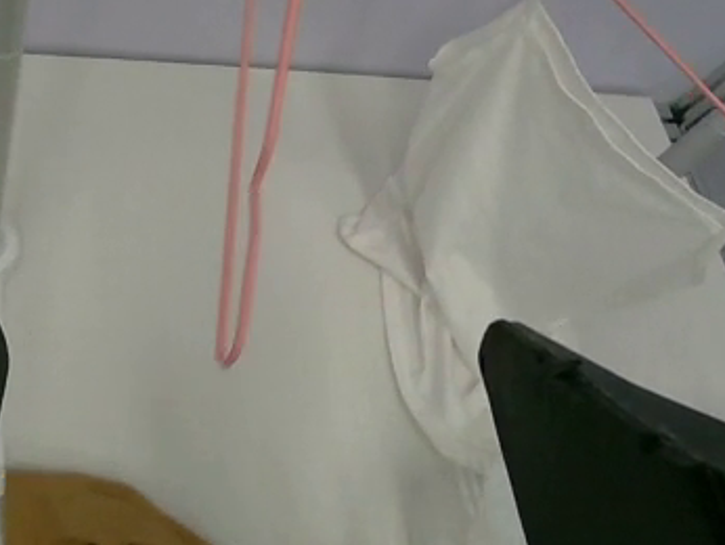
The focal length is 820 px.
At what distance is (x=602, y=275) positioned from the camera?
2.188ft

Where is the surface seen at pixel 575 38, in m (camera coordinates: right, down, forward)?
(0.225, -0.250, 0.891)

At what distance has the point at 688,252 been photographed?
0.608 metres

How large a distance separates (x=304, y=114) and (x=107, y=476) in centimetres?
39.6

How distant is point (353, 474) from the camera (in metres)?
0.652

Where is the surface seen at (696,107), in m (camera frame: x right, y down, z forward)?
(0.406, -0.203, 1.045)

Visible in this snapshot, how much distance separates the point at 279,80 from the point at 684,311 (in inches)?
18.68

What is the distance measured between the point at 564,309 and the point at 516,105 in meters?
0.192

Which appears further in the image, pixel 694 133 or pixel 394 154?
pixel 394 154

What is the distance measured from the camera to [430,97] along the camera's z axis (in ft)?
2.167

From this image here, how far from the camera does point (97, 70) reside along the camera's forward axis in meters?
0.721

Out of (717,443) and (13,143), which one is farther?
(13,143)

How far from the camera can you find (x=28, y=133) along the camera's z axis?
66.5 centimetres

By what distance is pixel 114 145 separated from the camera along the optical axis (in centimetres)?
69.4

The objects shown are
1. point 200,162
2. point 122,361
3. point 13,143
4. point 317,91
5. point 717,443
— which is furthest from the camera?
point 317,91

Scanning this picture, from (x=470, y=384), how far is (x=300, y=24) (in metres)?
0.364

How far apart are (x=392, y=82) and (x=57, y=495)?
0.537 meters

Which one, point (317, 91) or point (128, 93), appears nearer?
point (128, 93)

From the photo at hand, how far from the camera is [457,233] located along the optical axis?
706 millimetres

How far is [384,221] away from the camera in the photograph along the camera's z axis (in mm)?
760

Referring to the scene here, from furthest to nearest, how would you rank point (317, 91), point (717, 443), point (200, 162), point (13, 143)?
1. point (317, 91)
2. point (200, 162)
3. point (13, 143)
4. point (717, 443)

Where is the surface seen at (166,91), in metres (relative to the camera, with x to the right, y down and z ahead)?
(-0.183, -0.169, 0.742)

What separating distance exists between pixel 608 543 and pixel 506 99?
54.8cm
